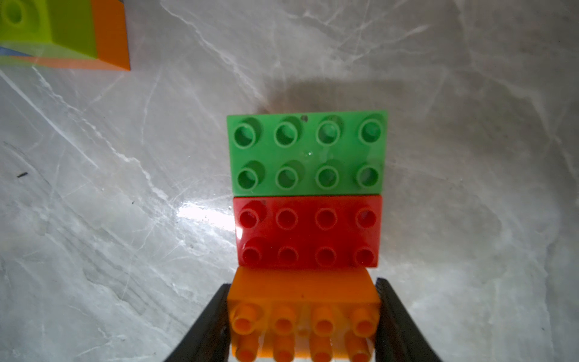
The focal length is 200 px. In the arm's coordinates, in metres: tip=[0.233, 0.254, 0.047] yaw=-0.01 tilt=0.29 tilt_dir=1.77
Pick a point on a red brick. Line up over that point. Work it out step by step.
Red brick: at (308, 231)
Spot straight below the gripper: (289, 296)
Offset right in the image: about 0.009 m
Offset up in the image: about 0.032 m
Image right, in the arm's axes = (cos(yaw), sin(yaw)) = (cos(-0.01), sin(-0.01)) = (1.000, -0.010)
Image up, in the arm's axes = (-sin(yaw), cos(yaw)) = (0.010, 1.000)
Move = offset right * image right + offset up * image up = 0.009 * (1.000, -0.010) + 0.032 * (0.010, 1.000) = (0.009, 0.032) m
New position = tip + move = (0.233, 0.254) + (0.009, 0.032) = (0.242, 0.286) m
Length of the move = sqrt(0.009^2 + 0.032^2) = 0.033 m
Lined up to begin with (within 0.02 m)? 0.033 >= 0.02, so no
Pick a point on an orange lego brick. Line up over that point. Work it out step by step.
Orange lego brick: at (300, 291)
Spot straight below the gripper: (289, 296)
Offset right in the image: about 0.006 m
Offset up in the image: about 0.010 m
Image right, in the arm's axes = (cos(yaw), sin(yaw)) = (cos(-0.01), sin(-0.01)) = (1.000, -0.010)
Image up, in the arm's axes = (-sin(yaw), cos(yaw)) = (0.010, 1.000)
Move = offset right * image right + offset up * image up = 0.006 * (1.000, -0.010) + 0.010 * (0.010, 1.000) = (0.006, 0.010) m
New position = tip + move = (0.233, 0.254) + (0.006, 0.010) = (0.239, 0.264) m
Length of the move = sqrt(0.006^2 + 0.010^2) = 0.012 m
Lined up to begin with (within 0.02 m)? 0.012 < 0.02, so yes
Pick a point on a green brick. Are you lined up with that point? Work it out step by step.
Green brick: at (306, 153)
Spot straight below the gripper: (289, 296)
Offset right in the image: about 0.007 m
Offset up in the image: about 0.062 m
Image right, in the arm's axes = (cos(yaw), sin(yaw)) = (cos(-0.01), sin(-0.01)) = (1.000, -0.010)
Image up, in the arm's axes = (-sin(yaw), cos(yaw)) = (0.010, 1.000)
Move = offset right * image right + offset up * image up = 0.007 * (1.000, -0.010) + 0.062 * (0.010, 1.000) = (0.008, 0.062) m
New position = tip + move = (0.233, 0.254) + (0.008, 0.062) = (0.241, 0.316) m
Length of the move = sqrt(0.008^2 + 0.062^2) = 0.063 m
Lined up (within 0.02 m)? 0.063 >= 0.02, so no
